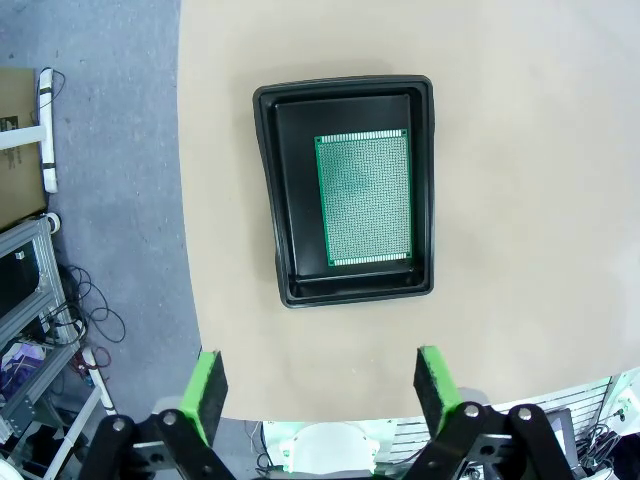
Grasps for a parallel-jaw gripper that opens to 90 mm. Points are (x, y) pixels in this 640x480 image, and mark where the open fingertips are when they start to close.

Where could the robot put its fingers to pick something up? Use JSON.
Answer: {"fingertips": [[399, 188], [436, 186]]}

